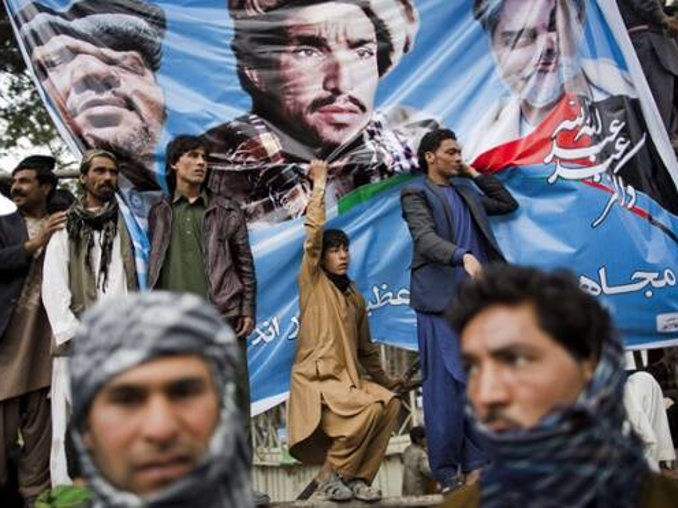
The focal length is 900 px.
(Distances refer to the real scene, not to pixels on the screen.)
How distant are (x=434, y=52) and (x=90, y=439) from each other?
4.13 m

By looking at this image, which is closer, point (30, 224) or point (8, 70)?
point (30, 224)

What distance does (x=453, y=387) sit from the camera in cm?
429

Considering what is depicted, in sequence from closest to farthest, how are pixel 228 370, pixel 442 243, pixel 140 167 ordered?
pixel 228 370, pixel 442 243, pixel 140 167

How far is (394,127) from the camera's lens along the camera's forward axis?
5.28 meters

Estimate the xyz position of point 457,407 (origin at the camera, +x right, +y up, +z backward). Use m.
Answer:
(0.56, -0.73, -4.24)

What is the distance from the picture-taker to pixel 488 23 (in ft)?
17.6

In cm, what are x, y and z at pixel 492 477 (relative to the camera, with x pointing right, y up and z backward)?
(33, -49, -196)

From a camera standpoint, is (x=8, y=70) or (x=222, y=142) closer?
(x=222, y=142)

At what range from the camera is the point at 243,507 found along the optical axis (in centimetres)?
170

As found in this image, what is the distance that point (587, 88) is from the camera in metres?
5.17

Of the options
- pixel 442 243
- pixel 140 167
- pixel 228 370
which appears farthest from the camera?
pixel 140 167

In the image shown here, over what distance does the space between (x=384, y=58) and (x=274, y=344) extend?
1847 millimetres

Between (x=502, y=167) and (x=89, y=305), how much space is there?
2387 mm

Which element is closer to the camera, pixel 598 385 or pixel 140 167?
pixel 598 385

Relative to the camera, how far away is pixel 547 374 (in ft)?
6.08

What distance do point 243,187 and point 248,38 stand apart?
3.11 ft

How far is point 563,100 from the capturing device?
515 centimetres

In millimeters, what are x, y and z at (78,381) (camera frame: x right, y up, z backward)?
(-498, -244, -1703)

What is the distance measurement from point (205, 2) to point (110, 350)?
4.17m

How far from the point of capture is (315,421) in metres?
4.40

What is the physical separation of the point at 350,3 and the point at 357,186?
1167mm

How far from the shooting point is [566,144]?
5089 mm
